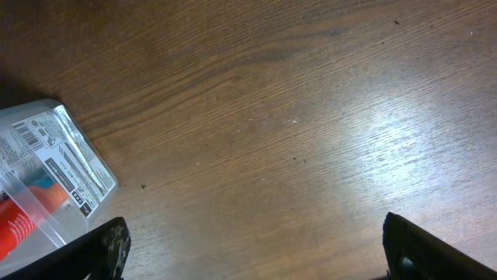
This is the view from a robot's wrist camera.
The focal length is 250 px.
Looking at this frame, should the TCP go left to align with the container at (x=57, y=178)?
Yep.

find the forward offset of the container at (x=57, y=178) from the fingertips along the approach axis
About 0.09 m.

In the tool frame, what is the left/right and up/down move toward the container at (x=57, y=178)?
0.15 m left; 0.04 m down.

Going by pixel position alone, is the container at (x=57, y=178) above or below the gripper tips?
Above.

